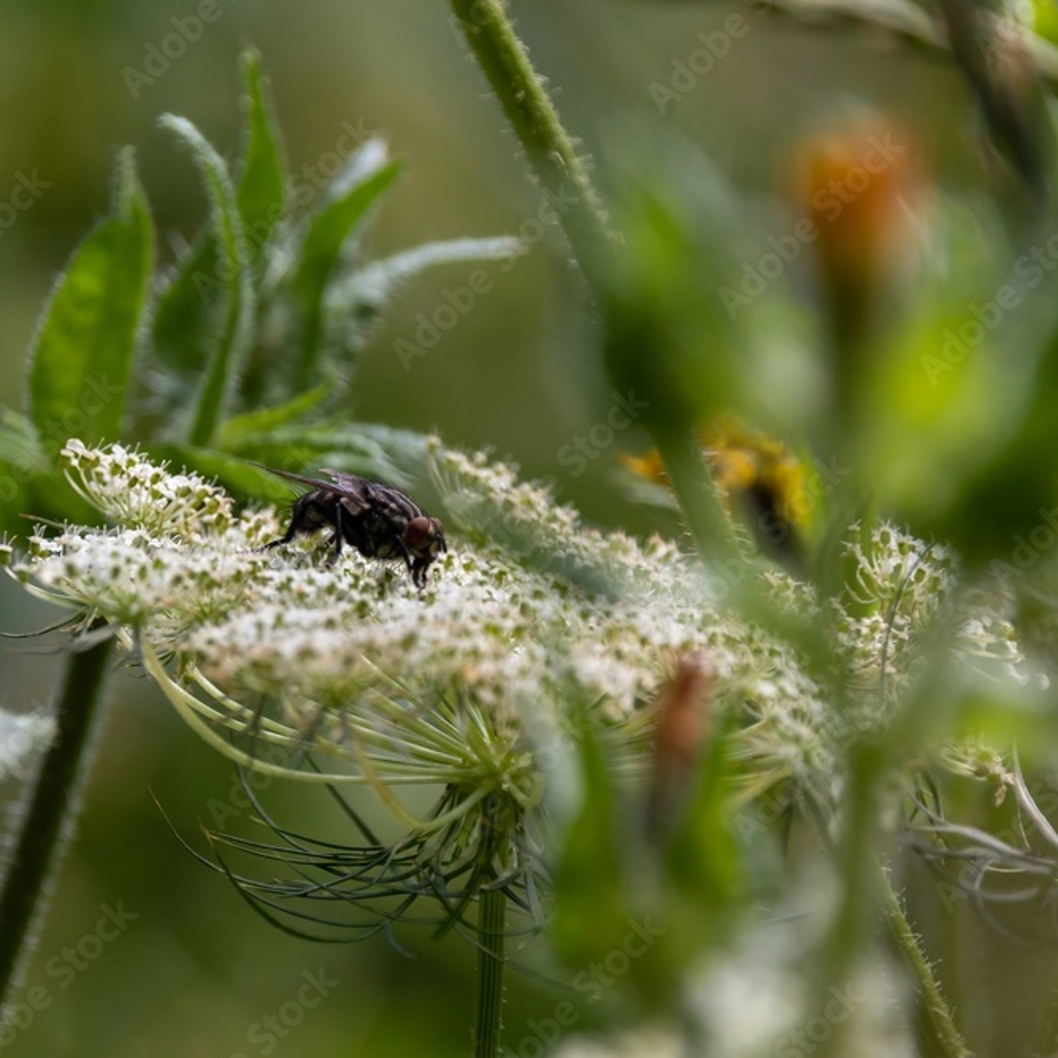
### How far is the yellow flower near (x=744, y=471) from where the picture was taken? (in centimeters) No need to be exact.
17

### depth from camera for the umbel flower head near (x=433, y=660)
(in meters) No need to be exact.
0.14

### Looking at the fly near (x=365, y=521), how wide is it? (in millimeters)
6

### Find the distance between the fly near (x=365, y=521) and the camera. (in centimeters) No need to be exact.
16

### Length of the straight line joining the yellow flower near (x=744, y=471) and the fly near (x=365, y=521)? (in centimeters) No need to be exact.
3

